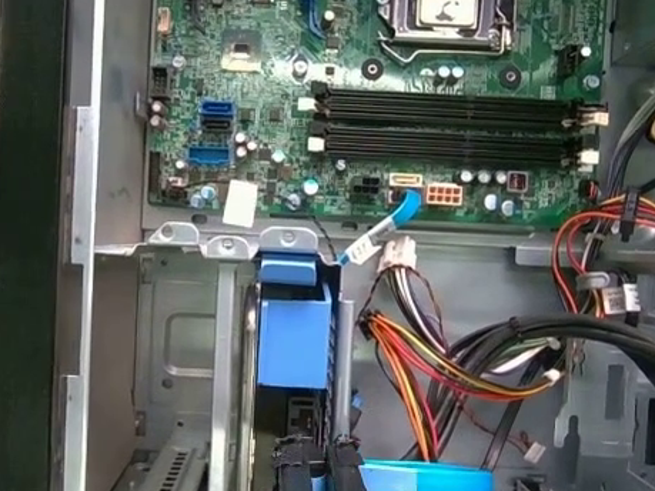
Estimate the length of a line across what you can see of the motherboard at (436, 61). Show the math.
True span ~ 25.0 cm
Endpoints: (151, 55), (602, 66)
Span in the image = sqrt((602 - 151)**2 + (66 - 55)**2) = 451 px
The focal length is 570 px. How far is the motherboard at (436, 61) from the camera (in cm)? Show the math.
Depth = focal length * true span / span in the image = 570 * 25.0 / 451 = 31.6 cm
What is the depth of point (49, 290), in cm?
15.6
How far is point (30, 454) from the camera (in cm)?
15.7
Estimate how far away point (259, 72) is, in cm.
31.2
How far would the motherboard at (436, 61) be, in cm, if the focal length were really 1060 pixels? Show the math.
Depth = focal length * true span / span in the image = 1060 * 25.0 / 451 = 58.8 cm
